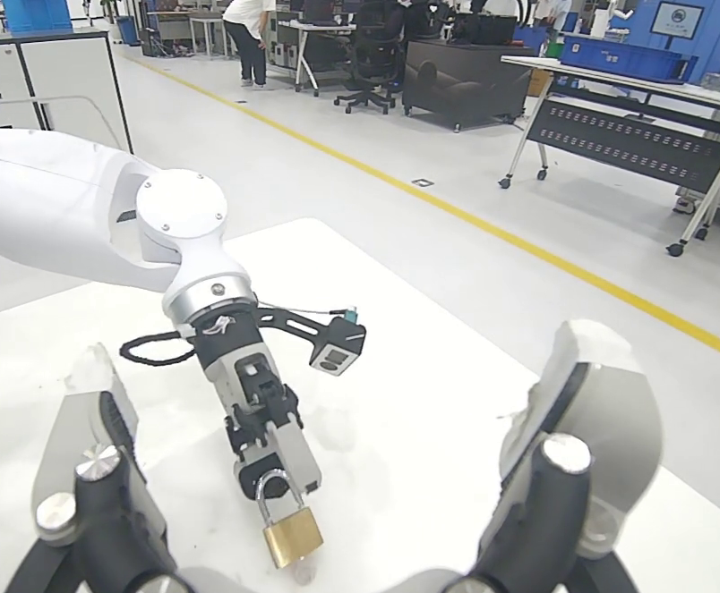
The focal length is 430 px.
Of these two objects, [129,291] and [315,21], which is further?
[315,21]

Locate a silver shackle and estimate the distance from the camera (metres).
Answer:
[265,490], 0.308 metres

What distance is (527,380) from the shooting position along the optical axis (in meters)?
0.546

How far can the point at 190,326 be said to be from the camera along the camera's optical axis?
0.331 metres

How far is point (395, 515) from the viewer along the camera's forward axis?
38.6 centimetres

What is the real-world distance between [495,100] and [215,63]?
4466mm

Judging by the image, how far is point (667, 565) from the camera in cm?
36.7

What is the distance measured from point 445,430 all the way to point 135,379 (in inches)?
14.75

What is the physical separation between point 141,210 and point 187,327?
10.5 centimetres

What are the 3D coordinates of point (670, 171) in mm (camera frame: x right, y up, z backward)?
(1649, 664, -2439)

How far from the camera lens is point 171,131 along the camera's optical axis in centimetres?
386.7

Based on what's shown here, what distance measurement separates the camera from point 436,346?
586mm

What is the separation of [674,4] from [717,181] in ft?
12.638

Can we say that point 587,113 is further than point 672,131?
Yes

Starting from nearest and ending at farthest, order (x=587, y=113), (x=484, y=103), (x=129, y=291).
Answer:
1. (x=129, y=291)
2. (x=587, y=113)
3. (x=484, y=103)

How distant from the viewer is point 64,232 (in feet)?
1.026

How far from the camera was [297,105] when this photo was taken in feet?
16.330

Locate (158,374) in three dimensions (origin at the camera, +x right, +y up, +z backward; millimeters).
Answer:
(-251, -97, -504)
